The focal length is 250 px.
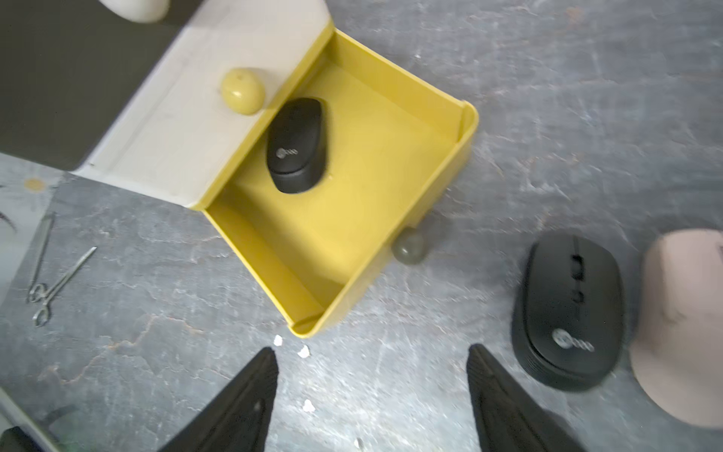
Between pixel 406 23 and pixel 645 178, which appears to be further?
pixel 406 23

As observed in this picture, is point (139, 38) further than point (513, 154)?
No

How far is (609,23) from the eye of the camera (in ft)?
0.727

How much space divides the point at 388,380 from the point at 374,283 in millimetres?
74

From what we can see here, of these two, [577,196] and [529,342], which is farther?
[577,196]

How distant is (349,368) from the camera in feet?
0.719

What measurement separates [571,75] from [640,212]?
120 millimetres

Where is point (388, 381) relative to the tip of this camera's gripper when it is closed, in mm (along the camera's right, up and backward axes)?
(18, -73, -113)

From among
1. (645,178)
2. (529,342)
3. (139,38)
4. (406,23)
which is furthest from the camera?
(406,23)

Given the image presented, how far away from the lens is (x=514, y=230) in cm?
20.8

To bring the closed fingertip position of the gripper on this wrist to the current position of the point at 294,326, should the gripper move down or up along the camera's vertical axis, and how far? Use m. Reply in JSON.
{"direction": "down", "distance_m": 0.021}

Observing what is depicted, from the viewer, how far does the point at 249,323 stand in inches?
10.07

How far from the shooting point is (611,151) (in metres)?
0.200

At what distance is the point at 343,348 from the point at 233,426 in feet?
0.533

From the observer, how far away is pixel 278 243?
10.27 inches

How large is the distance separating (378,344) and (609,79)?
0.933 feet

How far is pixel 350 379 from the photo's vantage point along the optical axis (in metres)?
0.217

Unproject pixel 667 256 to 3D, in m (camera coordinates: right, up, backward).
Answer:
(0.190, -0.022, -0.160)

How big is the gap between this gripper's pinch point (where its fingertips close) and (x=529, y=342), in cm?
13.1

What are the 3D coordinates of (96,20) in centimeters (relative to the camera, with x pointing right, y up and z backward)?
(-12.8, 8.8, -12.0)

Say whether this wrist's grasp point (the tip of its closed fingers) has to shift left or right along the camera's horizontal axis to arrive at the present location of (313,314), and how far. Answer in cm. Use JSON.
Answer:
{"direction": "left", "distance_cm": 4.5}

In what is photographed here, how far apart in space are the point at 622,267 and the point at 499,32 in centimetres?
22.0

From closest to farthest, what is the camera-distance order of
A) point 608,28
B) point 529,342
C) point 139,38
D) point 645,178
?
point 139,38
point 529,342
point 645,178
point 608,28

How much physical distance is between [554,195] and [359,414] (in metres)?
0.230

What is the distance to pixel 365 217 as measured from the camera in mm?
237

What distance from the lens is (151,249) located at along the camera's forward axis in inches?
12.53

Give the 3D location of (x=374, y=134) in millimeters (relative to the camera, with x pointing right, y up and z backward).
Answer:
(8, 80, -259)
